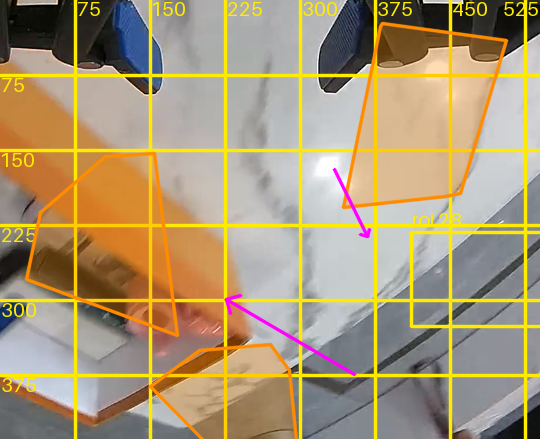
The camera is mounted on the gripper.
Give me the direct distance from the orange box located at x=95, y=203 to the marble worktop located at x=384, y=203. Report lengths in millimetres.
302 mm
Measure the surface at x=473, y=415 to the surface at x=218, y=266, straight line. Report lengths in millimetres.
1440 mm
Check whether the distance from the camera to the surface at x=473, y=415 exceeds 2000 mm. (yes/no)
No
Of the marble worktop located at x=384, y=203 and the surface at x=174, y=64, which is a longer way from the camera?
The marble worktop located at x=384, y=203
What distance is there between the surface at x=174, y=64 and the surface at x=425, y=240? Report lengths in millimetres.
365 mm
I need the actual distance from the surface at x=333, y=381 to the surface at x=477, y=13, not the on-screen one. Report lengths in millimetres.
1591 mm
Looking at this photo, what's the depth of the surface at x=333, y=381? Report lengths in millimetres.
1521 mm
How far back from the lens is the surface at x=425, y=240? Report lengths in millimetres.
525 mm
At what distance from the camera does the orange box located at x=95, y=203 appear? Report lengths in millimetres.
295 mm
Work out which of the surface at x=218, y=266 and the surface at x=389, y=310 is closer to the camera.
The surface at x=218, y=266
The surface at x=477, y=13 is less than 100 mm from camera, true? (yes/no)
Yes
